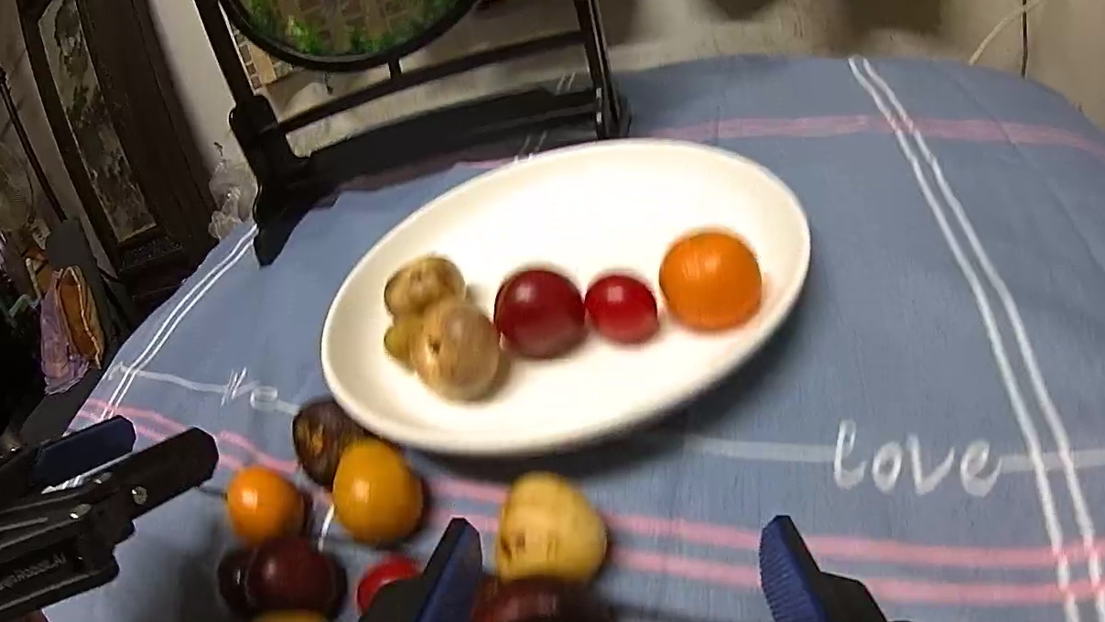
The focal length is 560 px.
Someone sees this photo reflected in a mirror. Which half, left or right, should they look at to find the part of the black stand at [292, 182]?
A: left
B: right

B

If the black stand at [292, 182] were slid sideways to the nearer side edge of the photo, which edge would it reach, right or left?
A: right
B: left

B

